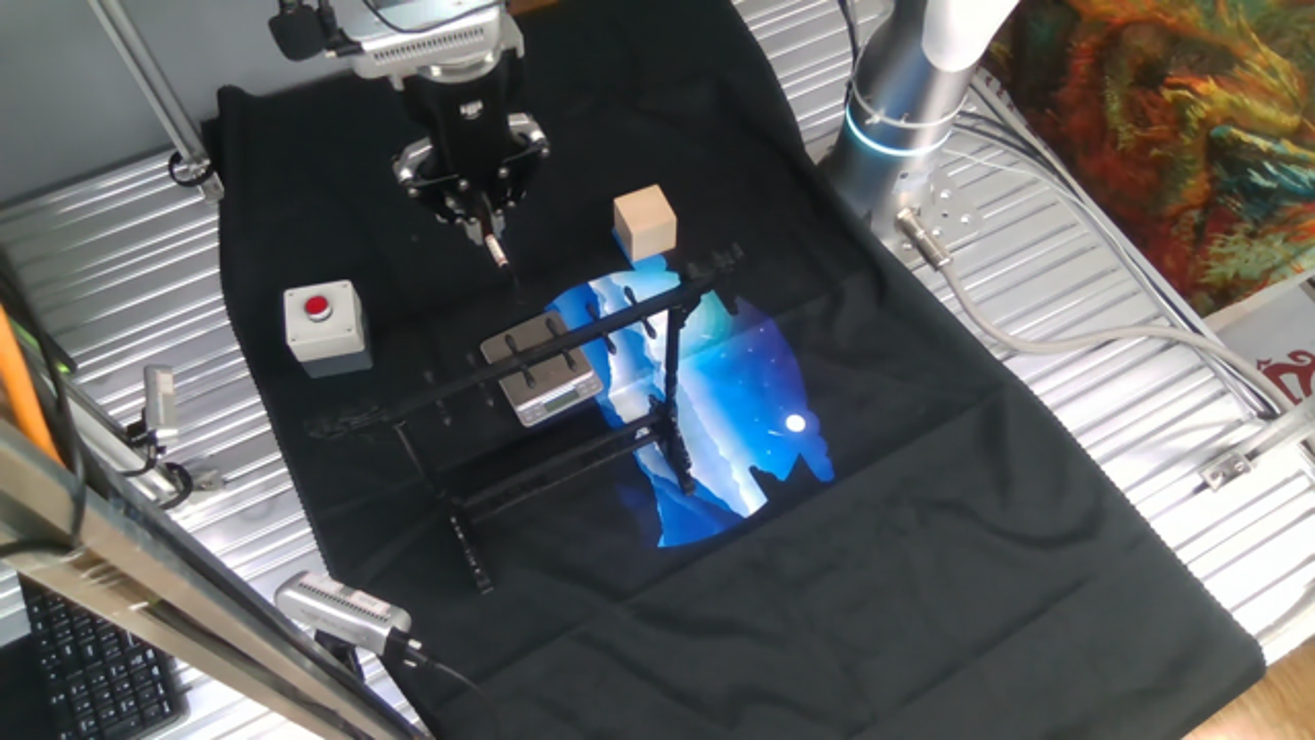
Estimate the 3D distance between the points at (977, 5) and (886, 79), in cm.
13.4
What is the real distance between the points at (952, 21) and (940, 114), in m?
0.146
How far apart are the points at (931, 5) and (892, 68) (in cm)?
10.6
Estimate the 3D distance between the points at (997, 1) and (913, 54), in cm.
9.3
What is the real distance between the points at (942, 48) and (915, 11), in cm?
4.8
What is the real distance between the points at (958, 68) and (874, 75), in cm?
8.8
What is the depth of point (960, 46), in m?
0.942
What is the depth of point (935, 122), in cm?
104.4
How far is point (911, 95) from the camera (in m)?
1.006
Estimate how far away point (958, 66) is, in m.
0.975
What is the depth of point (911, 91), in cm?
100.1
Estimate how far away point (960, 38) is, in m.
0.928
